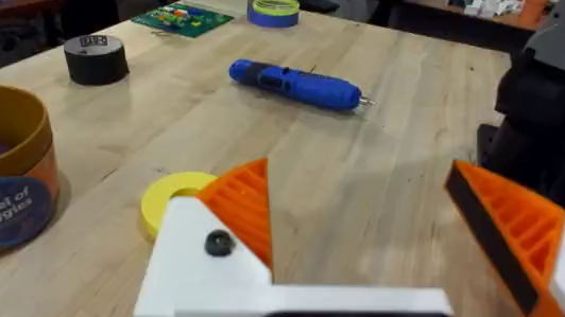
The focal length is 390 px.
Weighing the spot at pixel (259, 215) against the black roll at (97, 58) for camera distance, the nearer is the spot at pixel (259, 215).
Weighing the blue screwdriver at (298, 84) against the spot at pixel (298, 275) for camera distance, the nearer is the spot at pixel (298, 275).
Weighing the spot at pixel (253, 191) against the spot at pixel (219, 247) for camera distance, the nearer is the spot at pixel (219, 247).
